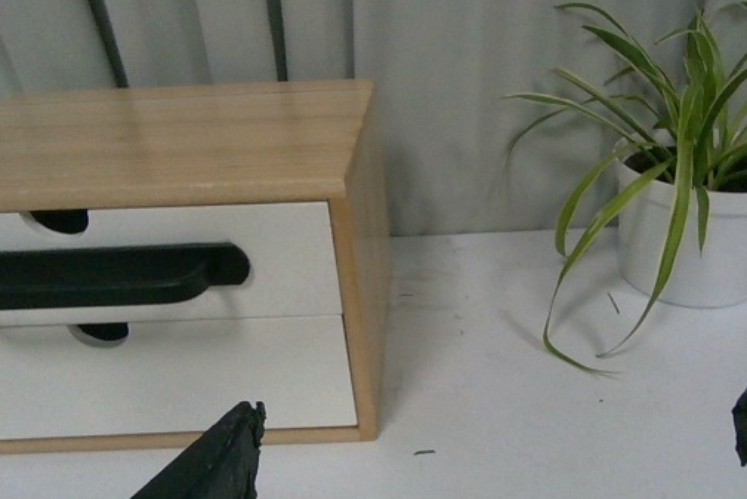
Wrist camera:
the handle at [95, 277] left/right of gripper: left
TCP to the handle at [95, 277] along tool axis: 22 cm
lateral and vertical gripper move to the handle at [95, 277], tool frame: left: 20 cm, then down: 11 cm
